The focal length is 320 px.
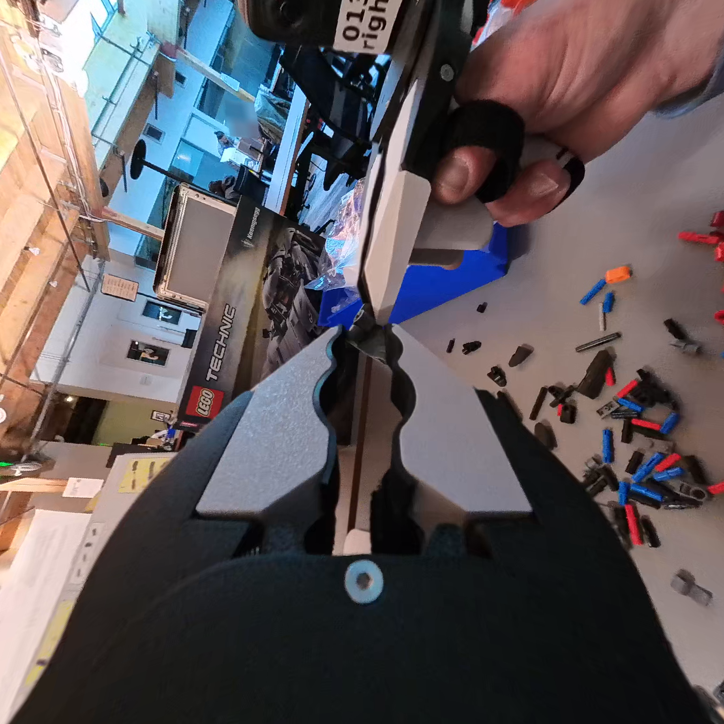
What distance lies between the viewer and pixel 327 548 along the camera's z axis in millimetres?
472

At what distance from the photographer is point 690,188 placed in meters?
0.23

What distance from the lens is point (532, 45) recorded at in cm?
13.0

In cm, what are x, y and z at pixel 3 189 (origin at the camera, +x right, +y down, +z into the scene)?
(-468.1, -224.5, 421.9)

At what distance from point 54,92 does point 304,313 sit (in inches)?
228.98

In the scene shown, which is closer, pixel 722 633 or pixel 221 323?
pixel 722 633

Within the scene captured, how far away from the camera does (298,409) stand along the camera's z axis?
0.287 ft

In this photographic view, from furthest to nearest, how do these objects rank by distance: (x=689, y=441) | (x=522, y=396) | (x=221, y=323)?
(x=221, y=323) → (x=522, y=396) → (x=689, y=441)

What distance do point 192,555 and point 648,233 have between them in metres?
0.34

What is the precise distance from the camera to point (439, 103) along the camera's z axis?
4.86 inches

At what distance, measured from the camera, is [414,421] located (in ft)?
0.27

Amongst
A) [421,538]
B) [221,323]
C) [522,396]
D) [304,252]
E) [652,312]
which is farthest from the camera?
[304,252]

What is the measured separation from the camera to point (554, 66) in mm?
132

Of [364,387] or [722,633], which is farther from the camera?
[364,387]

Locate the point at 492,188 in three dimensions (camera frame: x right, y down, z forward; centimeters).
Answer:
(6.1, -8.1, 14.7)

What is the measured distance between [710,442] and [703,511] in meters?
0.04

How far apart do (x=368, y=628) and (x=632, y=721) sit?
32 mm

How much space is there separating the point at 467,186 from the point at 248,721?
0.17 m

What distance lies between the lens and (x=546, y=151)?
0.540 feet

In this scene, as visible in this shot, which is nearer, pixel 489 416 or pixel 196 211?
pixel 489 416

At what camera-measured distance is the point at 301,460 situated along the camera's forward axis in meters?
0.07

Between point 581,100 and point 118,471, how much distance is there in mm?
509

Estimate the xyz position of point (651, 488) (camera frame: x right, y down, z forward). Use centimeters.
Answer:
(18.8, 8.3, 20.4)
